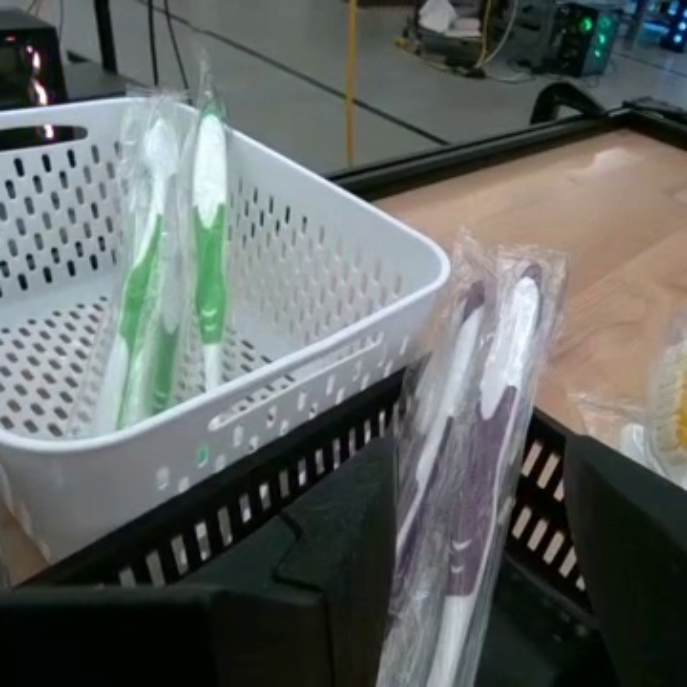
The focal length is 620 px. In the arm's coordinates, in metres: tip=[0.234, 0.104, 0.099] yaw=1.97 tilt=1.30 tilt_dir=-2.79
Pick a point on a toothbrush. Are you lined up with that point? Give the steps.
Toothbrush: at (512, 359)
Where the gripper would land if it went straight down: (422, 619)
Error right in the image ≈ 0.023 m
Error up in the image ≈ 0.072 m
Image right, in the arm's axes = (cos(yaw), sin(yaw)) = (cos(1.97), sin(1.97)) = (-0.389, 0.921)
Image up, in the arm's axes = (-sin(yaw), cos(yaw)) = (-0.921, -0.389)
Move = error right · image right + error up · image up = 0.023 · (-0.389, 0.921) + 0.072 · (-0.921, -0.389) = (-0.075, -0.007) m
Target = tip + move = (0.234, 0.104) + (-0.075, -0.007) = (0.159, 0.097) m
Length of the move = √((-0.075)² + (-0.007)²) = 0.075 m
Lined up (within 0.02 m)? 0.075 ≥ 0.02, so no
